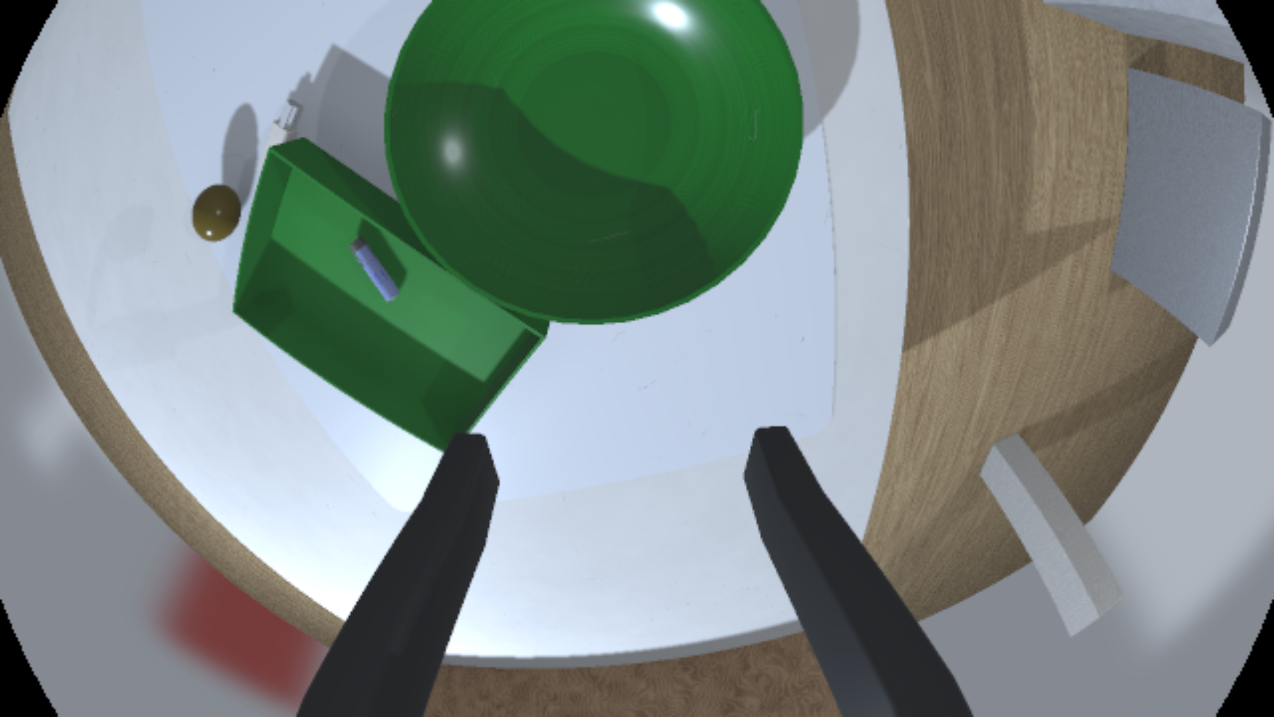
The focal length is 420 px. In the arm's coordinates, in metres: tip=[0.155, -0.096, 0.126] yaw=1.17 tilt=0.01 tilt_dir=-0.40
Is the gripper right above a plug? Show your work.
Plug: at (283, 128)
Going straight down, the gripper lands at: (617, 250)
Offset right in the image ≈ -0.200 m
Offset up in the image ≈ 0.097 m
Image right, in the arm's axes = (cos(yaw), sin(yaw)) = (cos(1.17), sin(1.17)) = (0.390, 0.921)
Image up, in the arm's axes = (-sin(yaw), cos(yaw)) = (-0.921, 0.390)
Move = offset right · image right + offset up · image up = -0.200 · (0.390, 0.921) + 0.097 · (-0.921, 0.390) = (-0.167, -0.146) m
New position = tip + move = (0.155, -0.096) + (-0.167, -0.146) = (-0.012, -0.242) m
Length of the move = √((-0.167)² + (-0.146)²) = 0.222 m
Lined up (within 0.02 m)? 0.222 ≥ 0.02, so no
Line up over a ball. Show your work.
Ball: at (215, 212)
Going straight down, the gripper lands at: (617, 250)
Offset right in the image ≈ -0.260 m
Offset up in the image ≈ 0.062 m
Image right, in the arm's axes = (cos(yaw), sin(yaw)) = (cos(1.17), sin(1.17)) = (0.390, 0.921)
Image up, in the arm's axes = (-sin(yaw), cos(yaw)) = (-0.921, 0.390)
Move = offset right · image right + offset up · image up = -0.260 · (0.390, 0.921) + 0.062 · (-0.921, 0.390) = (-0.159, -0.215) m
New position = tip + move = (0.155, -0.096) + (-0.159, -0.215) = (-0.004, -0.311) m
Length of the move = √((-0.159)² + (-0.215)²) = 0.267 m
Lined up before moving (within 0.02 m)? 0.267 ≥ 0.02, so no
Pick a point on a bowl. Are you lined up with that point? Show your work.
Bowl: at (594, 148)
Going straight down, the gripper lands at: (617, 250)
Offset right in the image ≈ -0.012 m
Offset up in the image ≈ 0.054 m
Image right, in the arm's axes = (cos(yaw), sin(yaw)) = (cos(1.17), sin(1.17)) = (0.390, 0.921)
Image up, in the arm's axes = (-sin(yaw), cos(yaw)) = (-0.921, 0.390)
Move = offset right · image right + offset up · image up = -0.012 · (0.390, 0.921) + 0.054 · (-0.921, 0.390) = (-0.054, 0.010) m
New position = tip + move = (0.155, -0.096) + (-0.054, 0.010) = (0.101, -0.086) m
Length of the move = √((-0.054)² + 0.010²) = 0.055 m
Lined up (within 0.02 m)? 0.055 ≥ 0.02, so no
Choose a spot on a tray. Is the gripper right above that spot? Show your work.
Tray: at (345, 319)
Going straight down, the gripper lands at: (617, 250)
Offset right in the image ≈ -0.193 m
Offset up in the image ≈ -0.040 m
Image right, in the arm's axes = (cos(yaw), sin(yaw)) = (cos(1.17), sin(1.17)) = (0.390, 0.921)
Image up, in the arm's axes = (-sin(yaw), cos(yaw)) = (-0.921, 0.390)
Move = offset right · image right + offset up · image up = -0.193 · (0.390, 0.921) + (-0.040) · (-0.921, 0.390) = (-0.038, -0.193) m
New position = tip + move = (0.155, -0.096) + (-0.038, -0.193) = (0.117, -0.289) m
Length of the move = √((-0.038)² + (-0.193)²) = 0.197 m
Lined up (within 0.02 m)? 0.197 ≥ 0.02, so no
